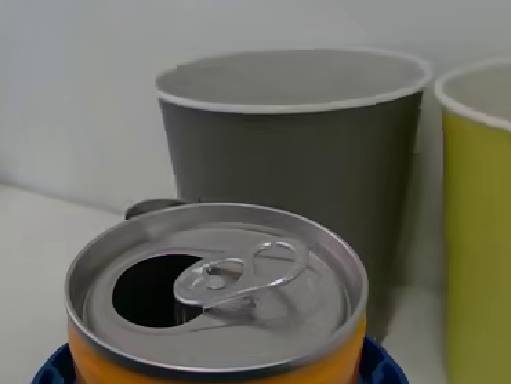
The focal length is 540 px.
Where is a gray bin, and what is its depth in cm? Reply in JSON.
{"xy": [292, 154], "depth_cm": 32.7}
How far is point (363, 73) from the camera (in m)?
0.452
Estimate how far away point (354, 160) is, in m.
0.335
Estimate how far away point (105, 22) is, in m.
0.620
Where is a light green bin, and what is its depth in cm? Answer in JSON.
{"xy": [504, 264], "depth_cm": 29.3}
